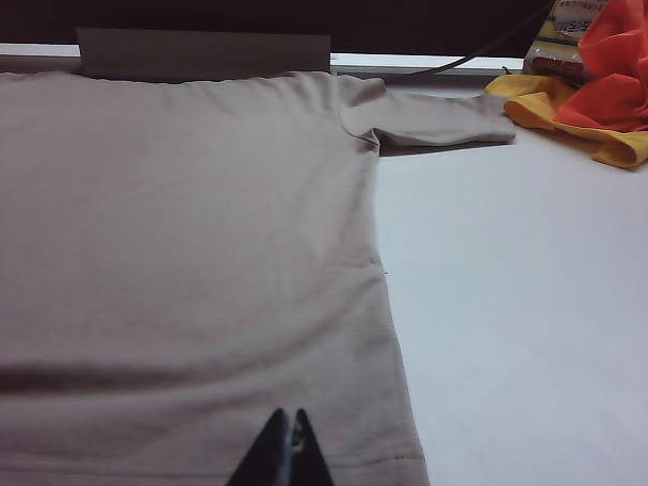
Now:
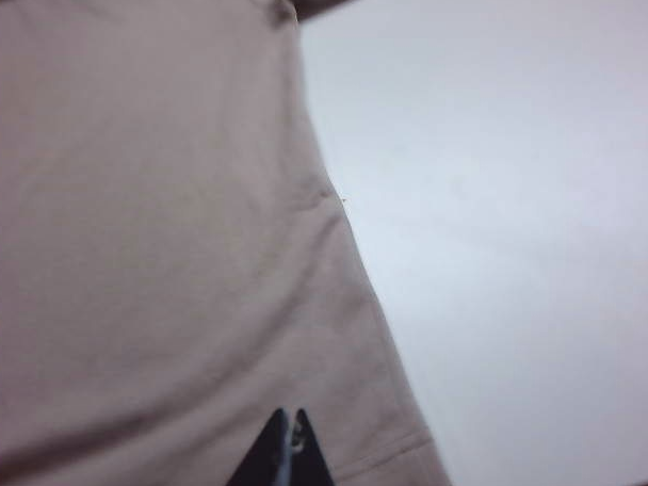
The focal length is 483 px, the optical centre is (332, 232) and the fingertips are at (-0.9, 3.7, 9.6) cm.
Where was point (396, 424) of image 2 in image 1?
[394, 435]
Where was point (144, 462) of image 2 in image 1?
[154, 407]
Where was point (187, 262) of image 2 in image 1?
[239, 279]
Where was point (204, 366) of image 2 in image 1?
[232, 351]
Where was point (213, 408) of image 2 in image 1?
[231, 385]
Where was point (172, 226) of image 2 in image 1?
[235, 252]
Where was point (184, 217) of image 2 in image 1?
[248, 249]
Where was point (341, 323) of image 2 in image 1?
[362, 352]
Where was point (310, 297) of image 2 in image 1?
[340, 328]
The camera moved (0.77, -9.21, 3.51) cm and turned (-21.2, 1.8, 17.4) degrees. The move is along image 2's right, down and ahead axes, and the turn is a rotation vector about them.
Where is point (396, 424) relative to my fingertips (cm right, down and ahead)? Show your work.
Same point in image 1: (394, 435)
Lens distortion: small
Corrected for the turn = (394, 435) rotated by (21.2, -1.8, -17.4) degrees = (402, 225)
Shift in y = 225 - 424 = -199 px
Pixels from centre = 225 - 232 = -7 px
Depth = (focal length * move down - pixels from centre * move ahead) / shift = (483 * (-9.21) - (-7) * 3.51) / (-199) = (-4448.43 - (-24.57)) / (-199) = -4423.86 / (-199) = 22.2 cm
Right of the camera = (x - centre x) * depth / focal length = (396 - 332) * 22.2 / 483 = 2.9 cm
Down from the camera = (y - centre y) * depth / focal length = (424 - 232) * 22.2 / 483 = 8.8 cm
From the fingertips = (right, down, depth) - fingertips = (2.9, 8.8, 22.2) - (-0.9, 3.7, 9.6) = (3.8, 5.1, 12.6) cm
Is that point where the fingertips would close? no
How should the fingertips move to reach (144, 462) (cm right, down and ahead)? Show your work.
Same point in image 1: (154, 407)
Lens distortion: small
Corrected for the turn = (154, 407) rotated by (21.2, -1.8, -17.4) degrees = (182, 268)
Shift in y = 268 - 462 = -194 px
Pixels from centre = 268 - 232 = 36 px
Depth = (focal length * move down - pixels from centre * move ahead) / shift = (483 * (-9.21) - 36 * 3.51) / (-194) = (-4448.43 - 126.36) / (-194) = -4574.79 / (-194) = 23.6 cm
Right of the camera ~ -9.1 cm
Down from the camera ~ 11.1 cm
From the fingertips = (right, down, depth) - fingertips = (-9.1, 11.1, 23.6) - (-0.9, 3.7, 9.6) = (-8.2, 7.4, 14.0) cm
Is that point where the fingertips would close? no
